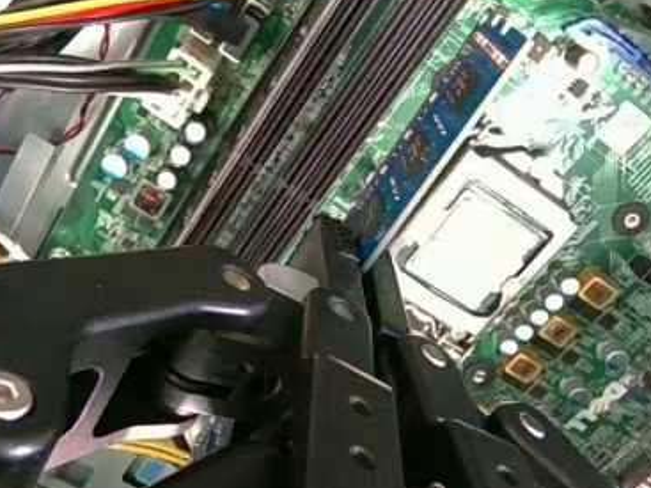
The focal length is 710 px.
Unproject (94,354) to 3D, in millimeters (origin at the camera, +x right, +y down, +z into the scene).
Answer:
(-31, 15, 91)

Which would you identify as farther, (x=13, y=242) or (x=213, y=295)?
(x=13, y=242)

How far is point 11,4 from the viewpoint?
156mm

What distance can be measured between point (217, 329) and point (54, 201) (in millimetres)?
149

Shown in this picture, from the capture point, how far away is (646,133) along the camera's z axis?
0.222 metres

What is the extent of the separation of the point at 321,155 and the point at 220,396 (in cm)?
12.0

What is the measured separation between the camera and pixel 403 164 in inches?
6.49

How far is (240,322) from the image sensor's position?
0.369 feet

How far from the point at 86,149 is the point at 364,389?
165 mm

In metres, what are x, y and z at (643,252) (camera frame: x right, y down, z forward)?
(0.105, 0.003, 0.239)

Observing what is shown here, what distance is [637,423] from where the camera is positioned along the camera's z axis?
10.60 inches

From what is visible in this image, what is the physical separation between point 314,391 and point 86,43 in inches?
6.57

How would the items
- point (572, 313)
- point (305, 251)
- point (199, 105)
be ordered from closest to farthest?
point (305, 251)
point (199, 105)
point (572, 313)

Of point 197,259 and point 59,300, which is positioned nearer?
point 59,300

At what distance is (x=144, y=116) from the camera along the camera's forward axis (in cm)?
21.3

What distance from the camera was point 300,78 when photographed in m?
0.207

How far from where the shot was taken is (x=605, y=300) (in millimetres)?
239

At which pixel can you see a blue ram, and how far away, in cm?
(439, 116), 15.8 cm
